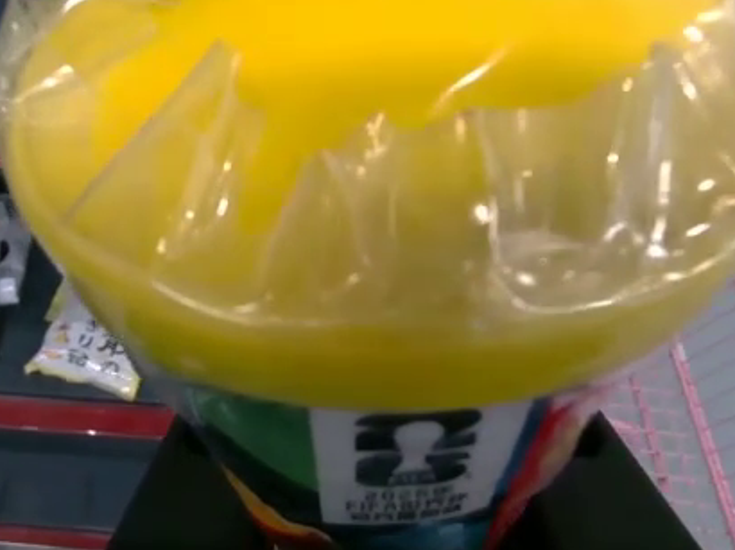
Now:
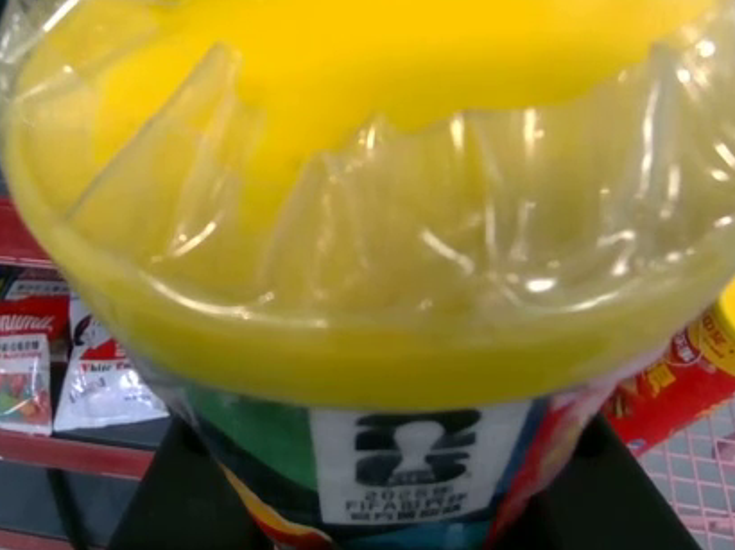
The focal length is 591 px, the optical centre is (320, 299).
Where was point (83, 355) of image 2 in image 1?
out of view
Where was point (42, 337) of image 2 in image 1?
out of view
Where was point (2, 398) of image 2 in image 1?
out of view
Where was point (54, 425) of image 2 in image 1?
out of view
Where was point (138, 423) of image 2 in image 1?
out of view
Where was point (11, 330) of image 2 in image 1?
out of view
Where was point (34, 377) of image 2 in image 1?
out of view
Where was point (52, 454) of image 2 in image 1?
out of view
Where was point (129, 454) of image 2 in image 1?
out of view
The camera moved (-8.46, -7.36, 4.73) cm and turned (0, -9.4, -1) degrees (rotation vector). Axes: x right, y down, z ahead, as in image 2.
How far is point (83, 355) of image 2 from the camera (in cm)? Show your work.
In image 1: out of view, so can't triangulate
Depth ≈ 70.1 cm
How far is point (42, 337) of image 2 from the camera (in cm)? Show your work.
In image 1: out of view, so can't triangulate
Depth ≈ 70.8 cm
